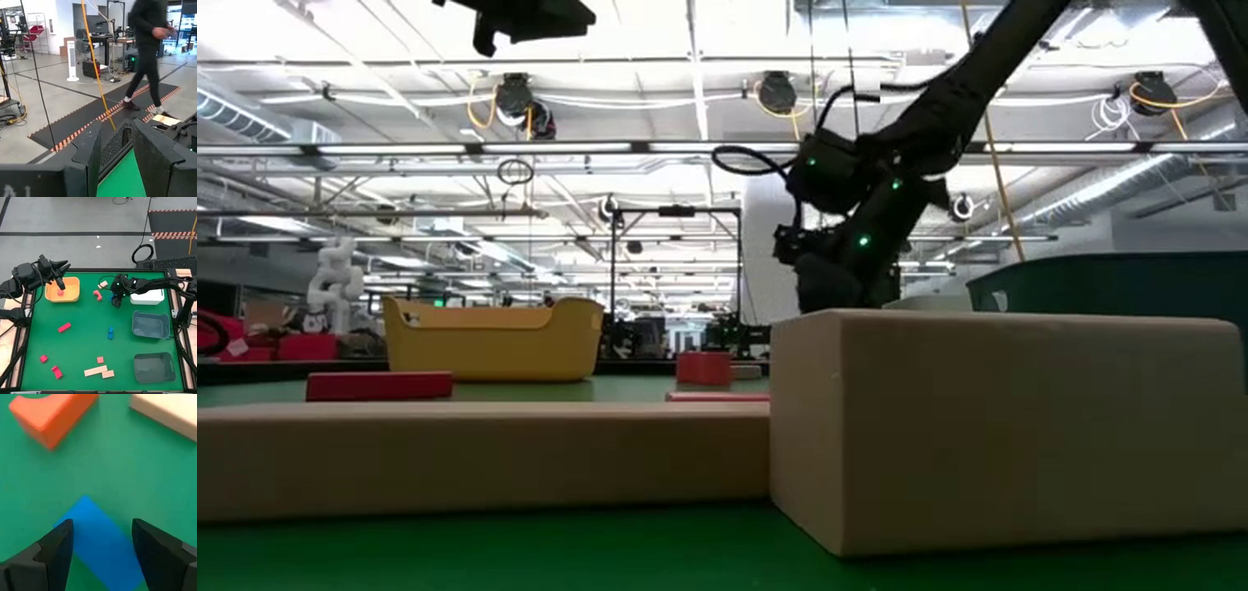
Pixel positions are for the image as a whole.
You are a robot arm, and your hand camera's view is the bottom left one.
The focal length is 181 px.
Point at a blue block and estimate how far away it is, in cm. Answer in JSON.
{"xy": [94, 533], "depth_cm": 12.4}
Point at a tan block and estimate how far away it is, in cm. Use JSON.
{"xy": [181, 413], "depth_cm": 13.0}
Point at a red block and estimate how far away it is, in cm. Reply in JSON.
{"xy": [53, 413], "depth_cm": 11.8}
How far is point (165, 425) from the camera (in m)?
0.144
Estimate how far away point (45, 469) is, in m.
0.142
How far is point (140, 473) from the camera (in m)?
0.137
